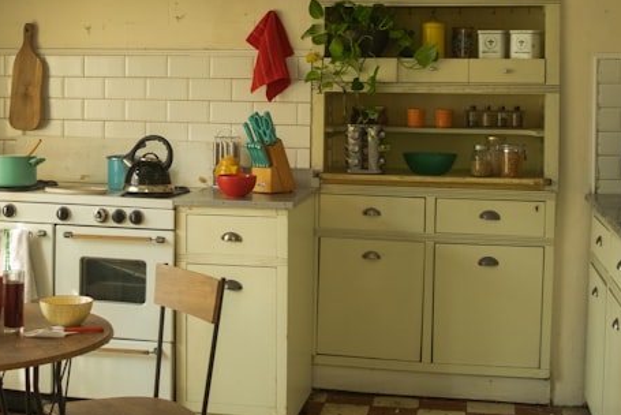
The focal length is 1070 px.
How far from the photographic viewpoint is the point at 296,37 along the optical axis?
5068 millimetres

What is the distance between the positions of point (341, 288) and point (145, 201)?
1056 mm

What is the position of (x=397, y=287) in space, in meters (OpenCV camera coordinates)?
(0.40, 0.36, 4.99)

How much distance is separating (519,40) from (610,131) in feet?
1.91

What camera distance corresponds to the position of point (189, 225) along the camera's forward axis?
4.51 m

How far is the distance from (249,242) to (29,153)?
1413mm

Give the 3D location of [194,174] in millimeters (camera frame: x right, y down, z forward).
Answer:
(-569, -164, 5197)

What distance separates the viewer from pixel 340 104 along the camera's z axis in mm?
5284

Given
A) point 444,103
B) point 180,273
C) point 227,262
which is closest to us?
point 180,273

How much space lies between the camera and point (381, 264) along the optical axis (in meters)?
4.98

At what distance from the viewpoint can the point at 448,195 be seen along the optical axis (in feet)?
16.1

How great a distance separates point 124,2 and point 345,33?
3.69 feet

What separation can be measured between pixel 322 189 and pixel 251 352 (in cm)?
92

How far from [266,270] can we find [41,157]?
4.72ft

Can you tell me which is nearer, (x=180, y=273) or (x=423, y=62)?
(x=180, y=273)

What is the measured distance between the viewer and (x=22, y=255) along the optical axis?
14.9ft

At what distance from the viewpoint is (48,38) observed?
5.24 metres

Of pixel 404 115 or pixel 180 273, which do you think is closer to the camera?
pixel 180 273

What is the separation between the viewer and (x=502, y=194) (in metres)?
4.90

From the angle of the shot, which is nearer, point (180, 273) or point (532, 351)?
point (180, 273)

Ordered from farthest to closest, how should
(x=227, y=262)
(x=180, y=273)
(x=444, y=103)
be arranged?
1. (x=444, y=103)
2. (x=227, y=262)
3. (x=180, y=273)

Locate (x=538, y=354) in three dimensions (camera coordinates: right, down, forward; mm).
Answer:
(1025, 659, 5005)

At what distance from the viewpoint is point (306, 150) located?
511 cm
